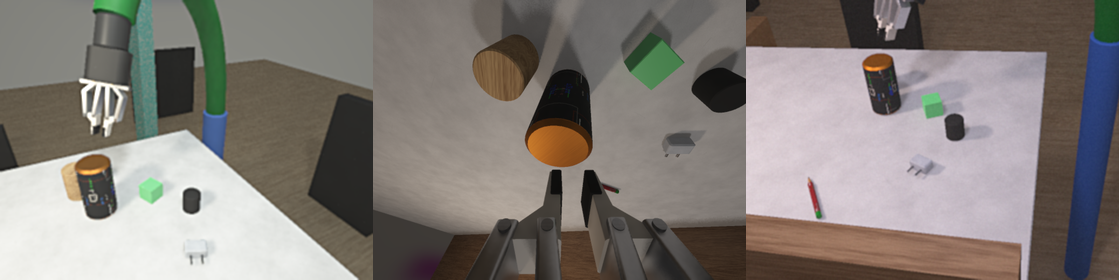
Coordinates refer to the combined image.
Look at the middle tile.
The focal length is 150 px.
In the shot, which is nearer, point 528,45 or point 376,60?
point 528,45

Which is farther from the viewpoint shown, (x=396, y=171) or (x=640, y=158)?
(x=396, y=171)

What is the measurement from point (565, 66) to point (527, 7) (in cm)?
7.5

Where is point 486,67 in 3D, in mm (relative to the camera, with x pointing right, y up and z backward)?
(-71, 71, -142)

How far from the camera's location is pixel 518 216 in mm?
704

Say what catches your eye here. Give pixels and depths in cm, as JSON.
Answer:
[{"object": "charger", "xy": [678, 145], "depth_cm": 24.8}, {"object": "can", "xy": [562, 122], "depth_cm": 11.8}, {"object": "cube", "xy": [653, 61], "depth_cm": 15.2}, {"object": "pencil", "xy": [611, 189], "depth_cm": 40.2}, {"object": "cylinder", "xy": [506, 67], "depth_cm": 14.0}]

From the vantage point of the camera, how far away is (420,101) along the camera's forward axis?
0.275 meters

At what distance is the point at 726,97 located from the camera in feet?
0.536

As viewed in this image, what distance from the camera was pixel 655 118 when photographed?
0.791 feet

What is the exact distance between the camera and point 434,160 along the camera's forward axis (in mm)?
424

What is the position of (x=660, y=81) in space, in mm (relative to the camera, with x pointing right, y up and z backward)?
(114, 67, -165)

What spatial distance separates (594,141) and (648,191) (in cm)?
24.6

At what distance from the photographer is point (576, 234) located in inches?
29.33

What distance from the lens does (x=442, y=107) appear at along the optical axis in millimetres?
280

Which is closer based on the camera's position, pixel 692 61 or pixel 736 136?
pixel 692 61

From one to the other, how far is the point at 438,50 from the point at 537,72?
0.142 m

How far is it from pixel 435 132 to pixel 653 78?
42.9cm

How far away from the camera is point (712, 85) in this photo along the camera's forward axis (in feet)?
0.556
